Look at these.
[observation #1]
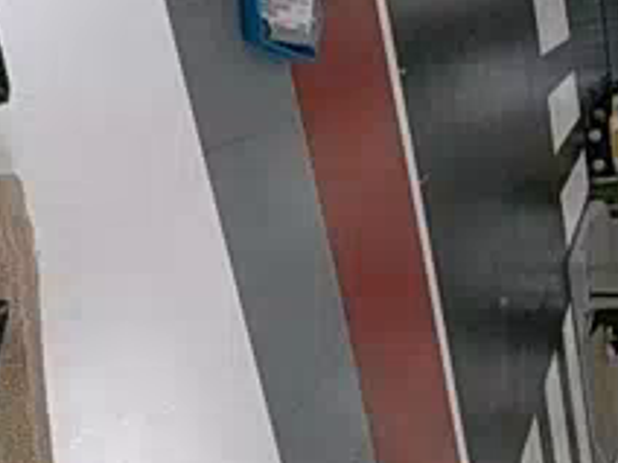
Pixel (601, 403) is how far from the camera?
6.91 m

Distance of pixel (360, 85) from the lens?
2.55 m

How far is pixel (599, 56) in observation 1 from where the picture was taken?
9.39 m

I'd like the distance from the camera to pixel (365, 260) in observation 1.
2.51 m

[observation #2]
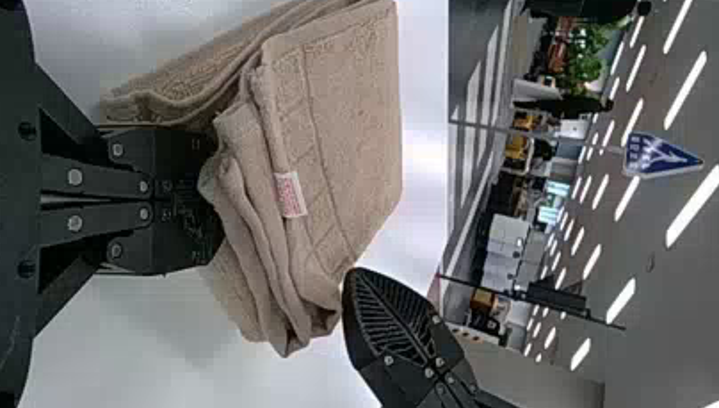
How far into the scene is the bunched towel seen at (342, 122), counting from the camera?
0.24 m

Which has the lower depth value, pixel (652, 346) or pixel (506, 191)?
Pixel (652, 346)

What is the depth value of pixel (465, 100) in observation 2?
4.40 m

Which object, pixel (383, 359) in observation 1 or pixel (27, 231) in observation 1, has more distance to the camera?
Pixel (383, 359) in observation 1

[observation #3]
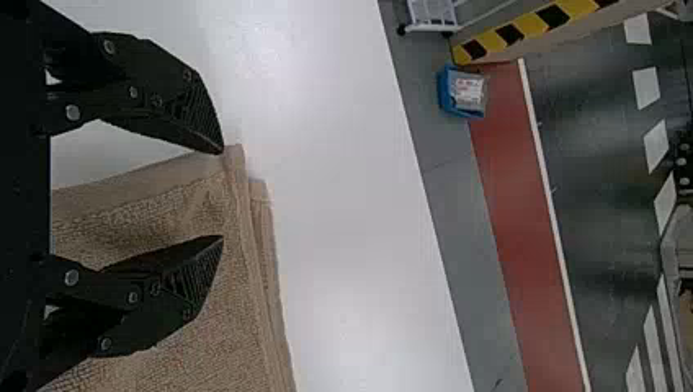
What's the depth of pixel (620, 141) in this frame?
4.14 m

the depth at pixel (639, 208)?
4.43 m

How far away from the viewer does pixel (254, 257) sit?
0.23 m

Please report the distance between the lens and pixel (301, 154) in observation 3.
0.26 m

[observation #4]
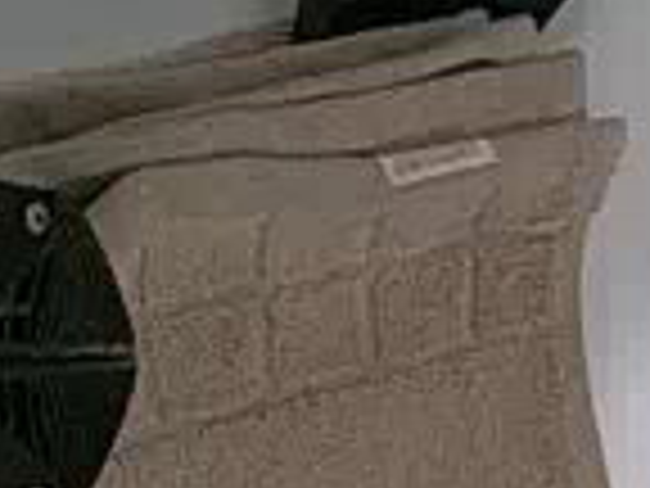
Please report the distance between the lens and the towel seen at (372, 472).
0.27 m

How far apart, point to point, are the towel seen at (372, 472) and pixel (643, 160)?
0.14 m

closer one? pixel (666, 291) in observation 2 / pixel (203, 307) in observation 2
Pixel (203, 307) in observation 2

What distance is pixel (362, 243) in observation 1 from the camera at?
2.50 m

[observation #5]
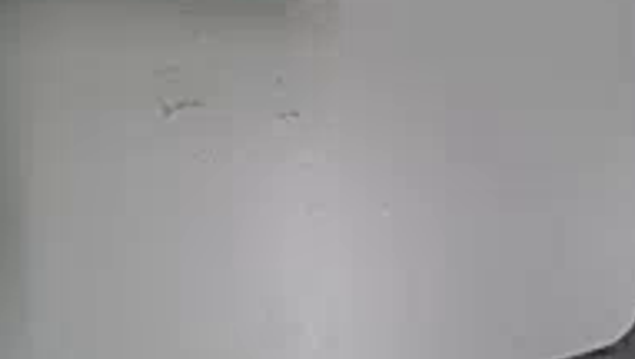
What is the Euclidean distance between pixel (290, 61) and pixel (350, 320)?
0.12 m

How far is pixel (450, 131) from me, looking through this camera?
0.35 m

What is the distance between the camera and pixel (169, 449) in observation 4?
0.25 m

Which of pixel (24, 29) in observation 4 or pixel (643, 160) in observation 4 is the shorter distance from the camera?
Pixel (24, 29) in observation 4

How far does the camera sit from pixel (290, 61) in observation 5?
0.30 m

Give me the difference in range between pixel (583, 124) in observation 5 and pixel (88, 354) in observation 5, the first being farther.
0.17 m

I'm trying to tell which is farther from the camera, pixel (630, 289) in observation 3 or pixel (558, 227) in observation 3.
Pixel (630, 289) in observation 3

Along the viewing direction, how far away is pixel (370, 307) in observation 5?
0.33 m

